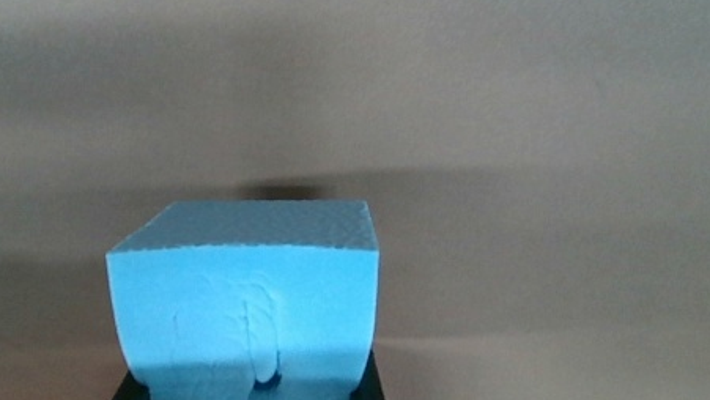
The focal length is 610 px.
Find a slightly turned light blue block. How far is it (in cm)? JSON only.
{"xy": [244, 300], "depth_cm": 12.9}
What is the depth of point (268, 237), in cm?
13.6
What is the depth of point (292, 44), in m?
0.20
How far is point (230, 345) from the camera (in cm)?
13.1
